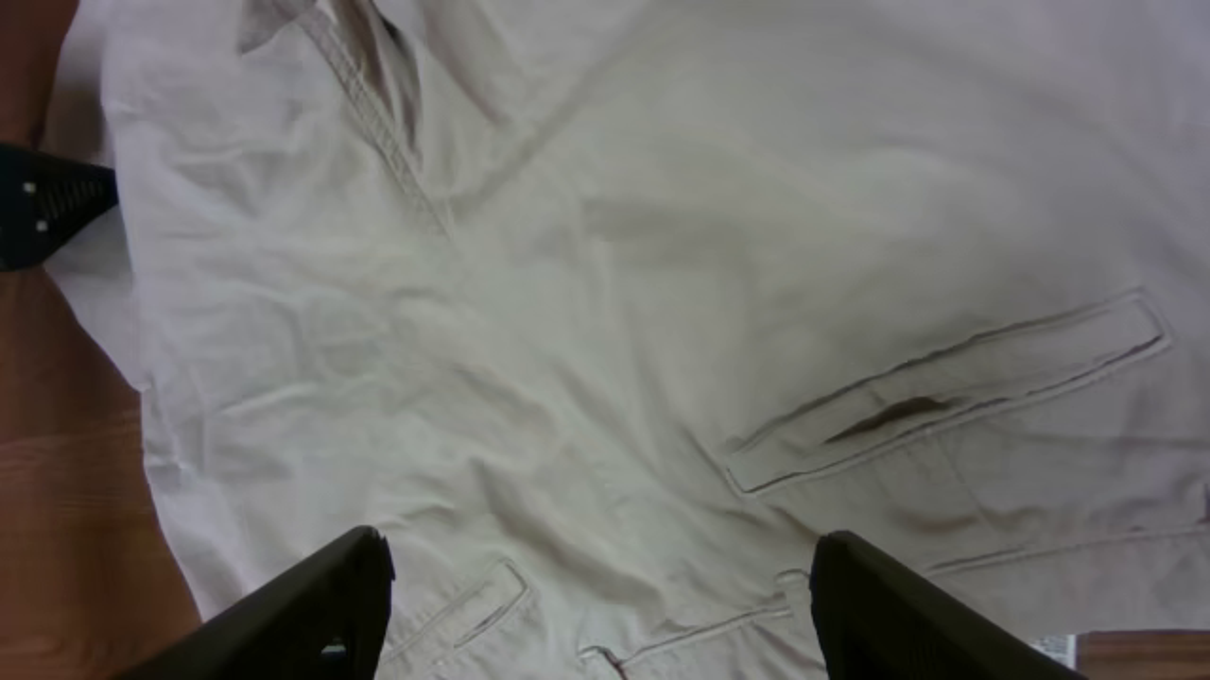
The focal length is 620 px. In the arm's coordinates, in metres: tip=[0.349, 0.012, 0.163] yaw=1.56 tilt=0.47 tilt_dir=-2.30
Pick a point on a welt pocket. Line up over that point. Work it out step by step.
Welt pocket: pixel (1035, 359)
Going straight down, the gripper lands at: (750, 372)
Error right in the image: about 0.100 m
Error up in the image: about 0.012 m
Image right, in the arm's axes = (cos(yaw), sin(yaw)) = (cos(1.56), sin(1.56)) = (0.011, 1.000)
Image up, in the arm's axes = (-sin(yaw), cos(yaw)) = (-1.000, 0.011)
Move = error right * image right + error up * image up = 0.100 * (0.011, 1.000) + 0.012 * (-1.000, 0.011) = (-0.011, 0.100) m
Goal = tip + move = (0.349, 0.012) + (-0.011, 0.100) = (0.338, 0.112) m
Distance to move = sqrt((-0.011)^2 + 0.100^2) = 0.101 m
Lined up before moving (within 0.02 m)? 0.101 >= 0.02, so no
